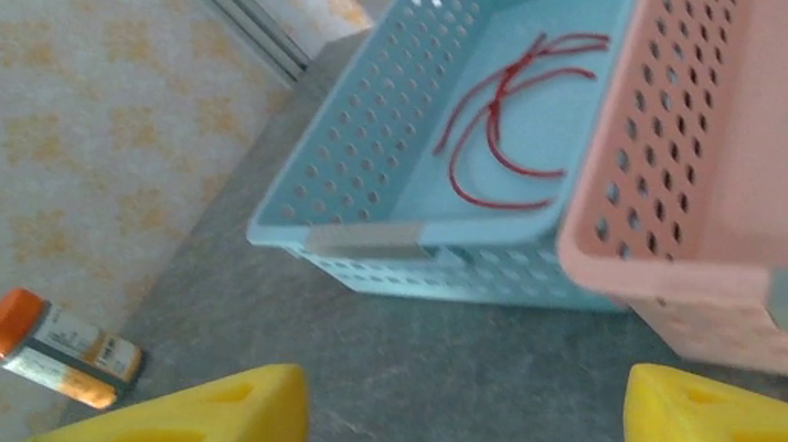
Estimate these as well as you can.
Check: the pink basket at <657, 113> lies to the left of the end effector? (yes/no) no
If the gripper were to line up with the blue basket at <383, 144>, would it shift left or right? left
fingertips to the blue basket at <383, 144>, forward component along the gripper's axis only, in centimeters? 30.4 cm
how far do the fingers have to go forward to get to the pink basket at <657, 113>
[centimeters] 15.7 cm
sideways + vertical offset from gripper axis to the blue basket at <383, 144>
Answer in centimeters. 5.6 cm left and 9.0 cm down
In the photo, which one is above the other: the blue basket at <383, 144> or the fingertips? the blue basket at <383, 144>
